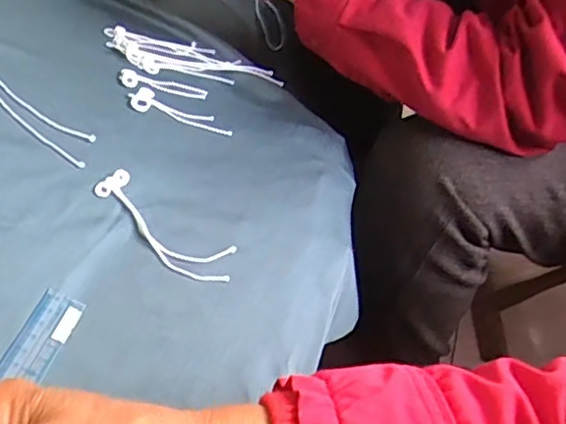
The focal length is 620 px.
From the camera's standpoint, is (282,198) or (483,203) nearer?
(282,198)

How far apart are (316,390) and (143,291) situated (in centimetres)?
17.1

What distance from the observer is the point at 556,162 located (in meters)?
0.597

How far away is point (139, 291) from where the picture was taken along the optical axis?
414mm

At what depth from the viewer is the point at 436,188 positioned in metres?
0.557

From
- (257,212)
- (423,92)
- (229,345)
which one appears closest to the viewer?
(229,345)

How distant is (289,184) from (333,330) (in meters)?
0.149

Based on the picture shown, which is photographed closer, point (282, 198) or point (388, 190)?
point (282, 198)

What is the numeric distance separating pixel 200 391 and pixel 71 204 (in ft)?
0.547

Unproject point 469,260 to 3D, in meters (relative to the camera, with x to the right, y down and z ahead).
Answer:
(0.175, 0.046, 0.597)

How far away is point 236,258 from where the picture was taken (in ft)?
1.441

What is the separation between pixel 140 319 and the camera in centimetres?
40.2

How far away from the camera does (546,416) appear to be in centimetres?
30.0

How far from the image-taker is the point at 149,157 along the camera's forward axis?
19.41 inches

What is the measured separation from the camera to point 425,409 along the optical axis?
29.3 centimetres

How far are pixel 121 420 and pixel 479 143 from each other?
0.412 meters

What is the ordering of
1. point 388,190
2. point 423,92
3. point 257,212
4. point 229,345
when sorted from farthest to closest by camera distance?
point 388,190
point 423,92
point 257,212
point 229,345

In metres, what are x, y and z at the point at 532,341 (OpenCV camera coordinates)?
(0.455, 0.237, 1.165)

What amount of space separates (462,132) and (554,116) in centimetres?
7.3

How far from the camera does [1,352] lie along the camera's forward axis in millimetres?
365

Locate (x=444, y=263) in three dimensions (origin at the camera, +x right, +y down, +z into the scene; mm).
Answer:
(150, 48, 590)

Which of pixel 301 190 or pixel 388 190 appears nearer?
pixel 301 190

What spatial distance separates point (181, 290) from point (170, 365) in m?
0.054
